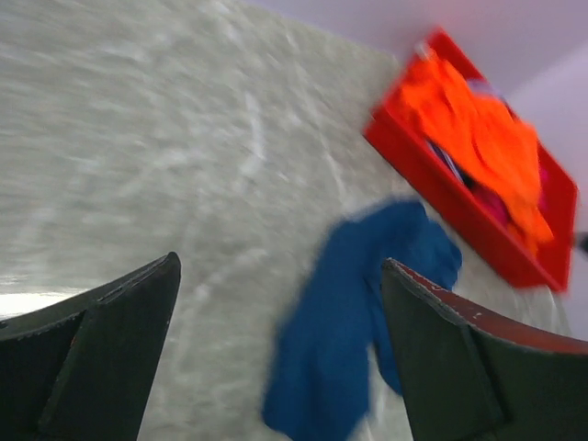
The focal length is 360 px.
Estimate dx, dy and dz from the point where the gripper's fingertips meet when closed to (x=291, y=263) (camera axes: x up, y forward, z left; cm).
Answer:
(-3.2, 29.2, -0.5)

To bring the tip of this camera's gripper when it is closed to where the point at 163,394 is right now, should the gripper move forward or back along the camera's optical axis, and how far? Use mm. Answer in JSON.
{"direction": "forward", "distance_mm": 185}

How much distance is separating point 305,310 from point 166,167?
0.741 ft

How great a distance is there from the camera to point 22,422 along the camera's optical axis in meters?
0.068

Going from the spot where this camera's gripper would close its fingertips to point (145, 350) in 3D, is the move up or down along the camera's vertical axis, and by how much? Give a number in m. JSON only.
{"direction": "down", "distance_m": 0.024}

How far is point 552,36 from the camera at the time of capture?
2.266ft

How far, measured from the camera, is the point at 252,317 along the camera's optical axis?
1.303 feet

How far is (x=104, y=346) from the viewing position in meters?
0.092

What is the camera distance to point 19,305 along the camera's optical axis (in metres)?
0.304

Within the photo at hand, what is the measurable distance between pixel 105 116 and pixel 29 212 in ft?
0.420

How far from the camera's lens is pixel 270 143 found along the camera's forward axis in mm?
482

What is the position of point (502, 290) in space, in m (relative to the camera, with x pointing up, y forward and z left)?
(-0.119, 0.622, -0.365)

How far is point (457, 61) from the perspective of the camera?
2.154ft

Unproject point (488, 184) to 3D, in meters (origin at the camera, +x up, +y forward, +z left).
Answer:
(0.058, 0.534, -0.293)

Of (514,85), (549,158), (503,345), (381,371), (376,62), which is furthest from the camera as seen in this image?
(514,85)

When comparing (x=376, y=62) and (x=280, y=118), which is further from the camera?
(x=376, y=62)

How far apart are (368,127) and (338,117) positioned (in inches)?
1.95

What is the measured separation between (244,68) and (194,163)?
0.174 meters

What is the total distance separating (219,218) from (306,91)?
0.255 m

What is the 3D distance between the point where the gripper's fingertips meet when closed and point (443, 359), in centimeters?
7.7

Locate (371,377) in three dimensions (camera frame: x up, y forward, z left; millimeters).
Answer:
(-192, 445, -98)

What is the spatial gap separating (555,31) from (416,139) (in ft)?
1.452

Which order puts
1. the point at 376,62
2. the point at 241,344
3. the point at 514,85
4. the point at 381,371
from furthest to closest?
the point at 514,85 > the point at 376,62 > the point at 381,371 > the point at 241,344

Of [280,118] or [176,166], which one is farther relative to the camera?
[280,118]

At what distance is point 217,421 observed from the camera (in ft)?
1.144

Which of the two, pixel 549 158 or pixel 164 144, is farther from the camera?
pixel 549 158

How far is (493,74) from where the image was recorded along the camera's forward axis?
78.2 cm
